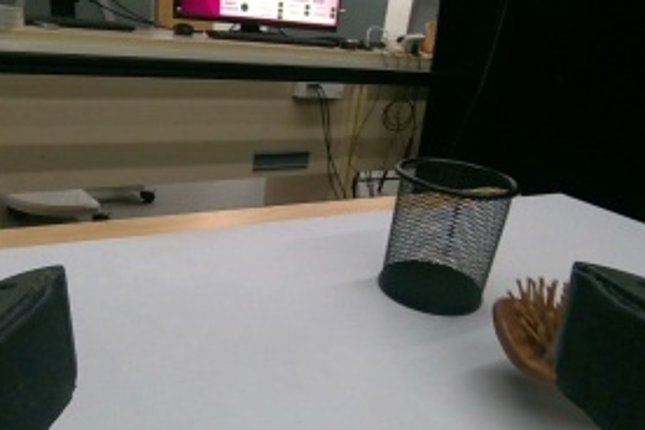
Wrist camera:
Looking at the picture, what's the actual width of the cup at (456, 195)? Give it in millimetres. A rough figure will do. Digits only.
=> 76
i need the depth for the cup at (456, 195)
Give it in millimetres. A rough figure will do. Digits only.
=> 339
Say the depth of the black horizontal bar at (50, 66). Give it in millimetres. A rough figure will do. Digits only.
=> 1020
